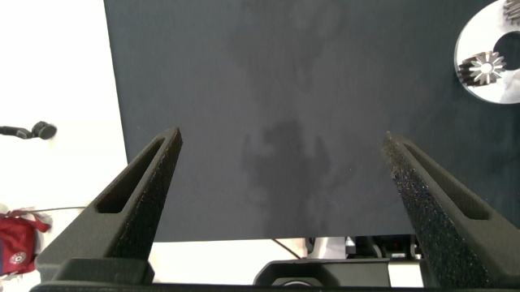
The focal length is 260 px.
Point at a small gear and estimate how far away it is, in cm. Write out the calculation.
Location: (481, 68)
Edges: (477, 54), (486, 85)
Apparent span = √((486 - 477)² + (85 - 54)²) = 32 px
Physical span ≈ 4.3 cm
Depth = focal length · physical span / apparent span = 260 · 4.3 / 32 = 34.9 cm
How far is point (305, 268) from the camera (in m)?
0.447
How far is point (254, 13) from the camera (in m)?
0.388
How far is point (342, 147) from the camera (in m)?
0.399
